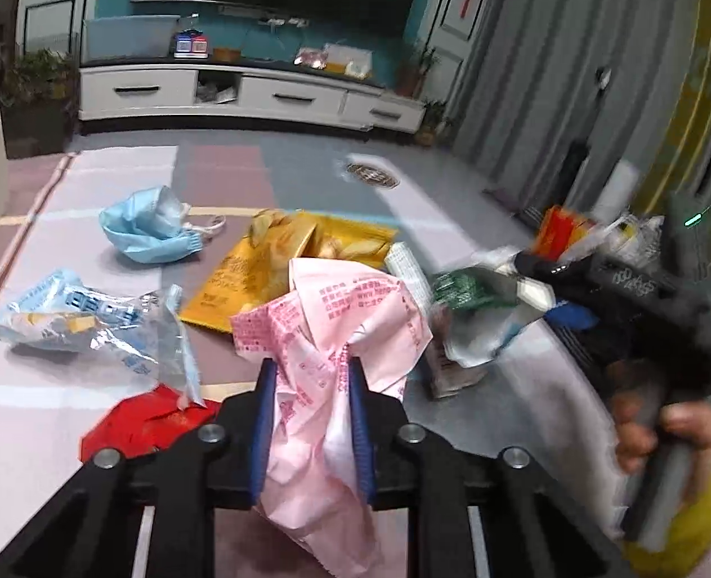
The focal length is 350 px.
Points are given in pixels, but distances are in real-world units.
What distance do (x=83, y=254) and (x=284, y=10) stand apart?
1992 millimetres

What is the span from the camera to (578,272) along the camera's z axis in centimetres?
17.0

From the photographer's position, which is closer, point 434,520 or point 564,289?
point 434,520

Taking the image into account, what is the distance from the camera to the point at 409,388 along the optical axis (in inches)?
9.78

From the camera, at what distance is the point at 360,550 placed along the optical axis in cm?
10.0

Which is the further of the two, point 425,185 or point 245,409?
point 425,185

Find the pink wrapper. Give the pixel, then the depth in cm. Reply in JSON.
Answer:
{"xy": [331, 326], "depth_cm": 12.7}

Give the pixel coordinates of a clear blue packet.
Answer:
(92, 326)

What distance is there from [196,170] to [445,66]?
8.399 feet

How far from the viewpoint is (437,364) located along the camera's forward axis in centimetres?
23.2

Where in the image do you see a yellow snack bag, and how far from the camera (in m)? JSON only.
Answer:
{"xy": [261, 269], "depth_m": 0.230}

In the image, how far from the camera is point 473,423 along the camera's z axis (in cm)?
24.1

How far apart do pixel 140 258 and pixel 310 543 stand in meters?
0.243

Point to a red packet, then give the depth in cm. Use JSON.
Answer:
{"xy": [143, 421], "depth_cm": 12.6}

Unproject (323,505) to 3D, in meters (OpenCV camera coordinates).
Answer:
(-0.008, 0.072, 0.099)

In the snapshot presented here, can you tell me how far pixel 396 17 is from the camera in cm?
174.9

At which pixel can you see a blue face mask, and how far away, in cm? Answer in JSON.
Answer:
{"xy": [143, 229], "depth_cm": 23.9}

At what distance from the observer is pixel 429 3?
1.782 metres

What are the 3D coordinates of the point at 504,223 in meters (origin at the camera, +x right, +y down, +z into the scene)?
(0.854, -0.363, 1.821)

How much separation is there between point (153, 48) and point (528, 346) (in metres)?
1.910

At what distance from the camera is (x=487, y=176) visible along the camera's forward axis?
2.450 m

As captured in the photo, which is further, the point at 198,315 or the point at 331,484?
the point at 198,315
